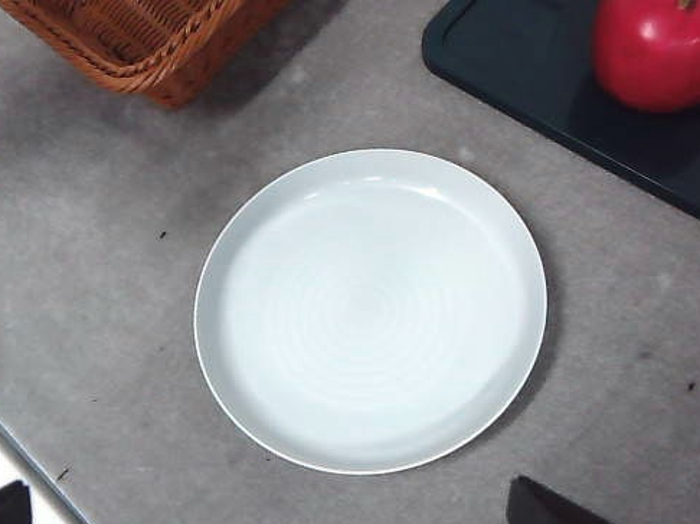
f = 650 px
Query: Does the plate seen at <372, 308> measure wider than 5 inches across? Return a boolean.
Result: True
Query: What's the distance to the tomato seen at <660, 49> from the camera position? A rough figure will do.
Result: 12 inches.
